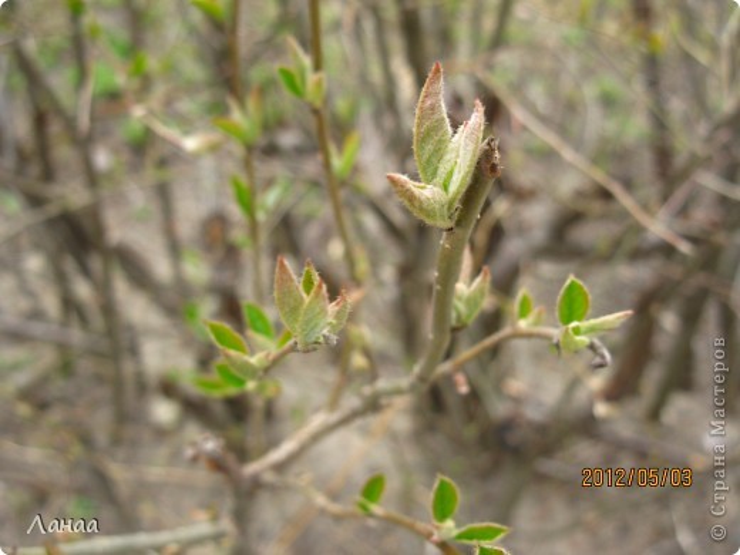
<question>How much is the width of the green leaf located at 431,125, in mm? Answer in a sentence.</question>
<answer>The breadth of the green leaf located at 431,125 is about 7 millimeters.</answer>
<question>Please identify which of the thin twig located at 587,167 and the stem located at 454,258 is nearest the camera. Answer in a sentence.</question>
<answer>In the comparison between the thin twig located at 587,167 and the stem located at 454,258, the closer to the camera is the stem.</answer>
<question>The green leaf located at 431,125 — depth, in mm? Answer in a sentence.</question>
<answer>The green leaf located at 431,125 lies at roughly 193 millimeters from the camera.</answer>
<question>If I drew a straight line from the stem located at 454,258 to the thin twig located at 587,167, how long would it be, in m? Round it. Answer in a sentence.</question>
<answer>The thin twig located at 587,167 lies at a distance from the stem located at 454,258 of about 0.21 meters.</answer>
